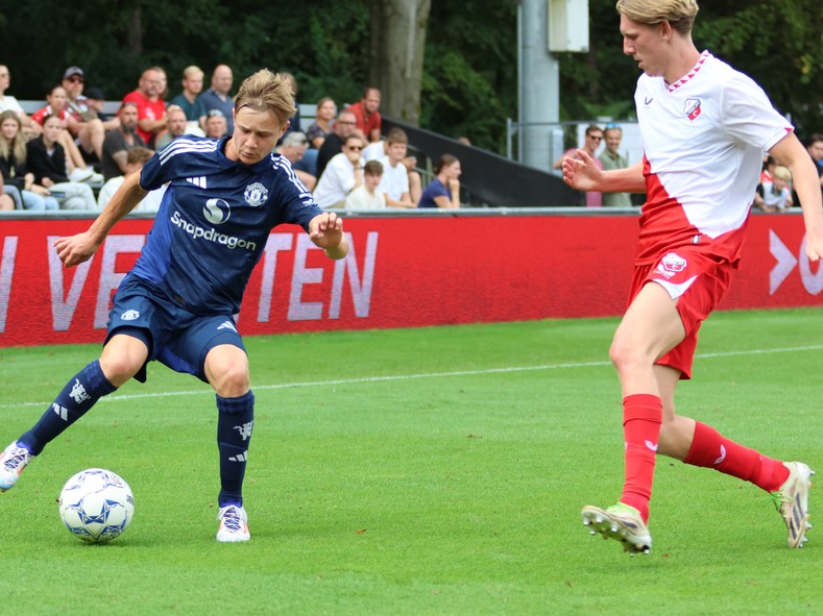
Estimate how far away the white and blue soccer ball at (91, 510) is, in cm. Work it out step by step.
Endpoints: (58, 504), (134, 504)
Actual size ≈ 30.8 cm
Size in pixels = 134 - 58 = 76 px
Focal length ≈ 1620 px
Depth = focal length · actual size / size in pixels = 1620 · 30.8 / 76 = 656.5 cm
